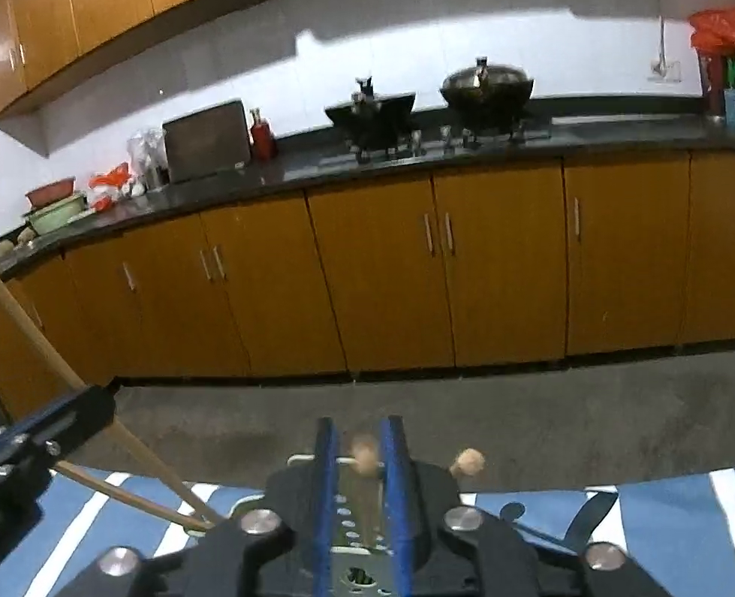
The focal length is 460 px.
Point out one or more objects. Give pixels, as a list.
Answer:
- wooden utensil (363, 453)

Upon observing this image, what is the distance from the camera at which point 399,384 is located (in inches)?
64.76

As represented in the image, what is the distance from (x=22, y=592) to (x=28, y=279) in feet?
5.257

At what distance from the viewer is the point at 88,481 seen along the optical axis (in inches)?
7.44

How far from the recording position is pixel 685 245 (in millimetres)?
1203

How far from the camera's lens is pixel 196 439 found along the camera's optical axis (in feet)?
5.101

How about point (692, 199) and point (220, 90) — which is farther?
point (220, 90)

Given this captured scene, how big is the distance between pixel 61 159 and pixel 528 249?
245.4 centimetres

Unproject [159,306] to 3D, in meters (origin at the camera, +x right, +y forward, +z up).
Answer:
(-0.815, 1.683, -0.024)

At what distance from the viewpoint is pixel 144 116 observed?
1946 millimetres

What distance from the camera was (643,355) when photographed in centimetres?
146.4

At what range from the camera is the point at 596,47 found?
1.470 metres

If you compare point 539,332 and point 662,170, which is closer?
point 662,170

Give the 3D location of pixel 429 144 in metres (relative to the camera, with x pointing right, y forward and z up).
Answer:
(0.194, 1.387, 0.484)

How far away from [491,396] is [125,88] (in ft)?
7.092

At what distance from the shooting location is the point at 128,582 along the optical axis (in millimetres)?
63

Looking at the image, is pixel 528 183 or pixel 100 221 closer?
pixel 528 183

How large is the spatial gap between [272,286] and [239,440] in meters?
0.551
